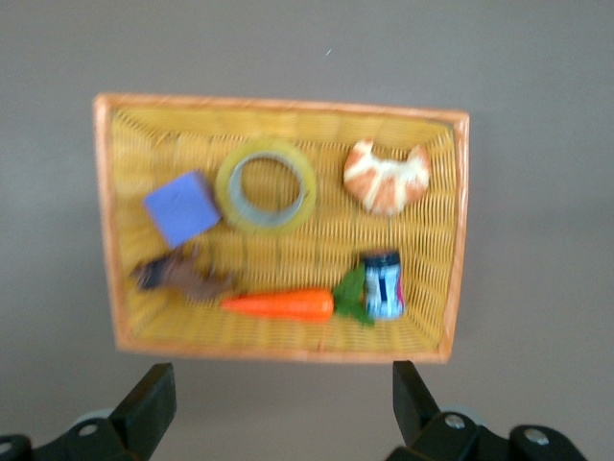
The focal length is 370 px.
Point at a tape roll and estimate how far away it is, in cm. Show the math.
Location: (240, 211)
Endpoints: (215, 187), (317, 187)
Apparent size = 317 - 215 = 102 px
Real size ~ 11.5 cm
Distance from the camera = focal length * real size / apparent size = 370 * 11.5 / 102 = 41.7 cm
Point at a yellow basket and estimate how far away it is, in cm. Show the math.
Location: (152, 138)
Endpoints: (102, 223), (464, 237)
Apparent size = sqrt((464 - 102)**2 + (237 - 223)**2) = 362 px
Real size ~ 39.8 cm
Distance from the camera = focal length * real size / apparent size = 370 * 39.8 / 362 = 40.7 cm
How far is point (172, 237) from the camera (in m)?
0.407
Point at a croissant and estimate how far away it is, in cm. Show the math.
Location: (387, 184)
Endpoints: (343, 173), (428, 183)
Apparent size = sqrt((428 - 343)**2 + (183 - 173)**2) = 86 px
Real size ~ 9.8 cm
Distance from the camera = focal length * real size / apparent size = 370 * 9.8 / 86 = 42.2 cm
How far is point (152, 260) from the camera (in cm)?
43.3
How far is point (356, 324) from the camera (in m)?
0.475
